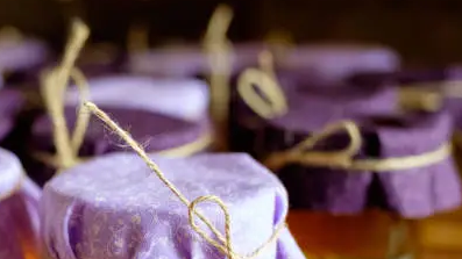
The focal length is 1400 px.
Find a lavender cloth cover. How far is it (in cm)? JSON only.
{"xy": [157, 236], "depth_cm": 44.2}
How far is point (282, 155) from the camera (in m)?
0.552
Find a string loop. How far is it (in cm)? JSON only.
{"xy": [232, 258], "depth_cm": 44.1}
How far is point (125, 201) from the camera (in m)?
0.451
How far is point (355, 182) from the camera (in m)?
0.539
